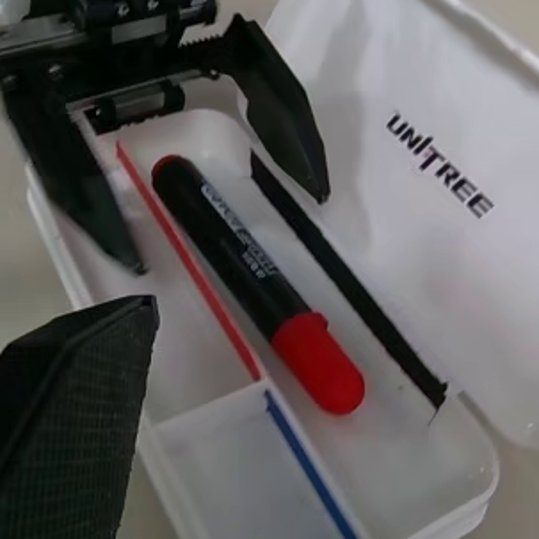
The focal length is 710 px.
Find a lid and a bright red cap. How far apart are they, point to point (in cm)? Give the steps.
Lid: pixel (498, 209), depth ≈ 23.1 cm
Bright red cap: pixel (305, 345), depth ≈ 23.6 cm
Gap in the image plane ≈ 7.8 cm
Depth gap = 23.6 - 23.1 = 0.5 cm
Straight-line distance = √(gap in the image plane² + depth gap²) = √(7.8² + 0.5²) = 7.8 cm
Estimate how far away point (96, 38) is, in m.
0.233
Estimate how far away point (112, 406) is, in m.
0.085
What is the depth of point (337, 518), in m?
0.205
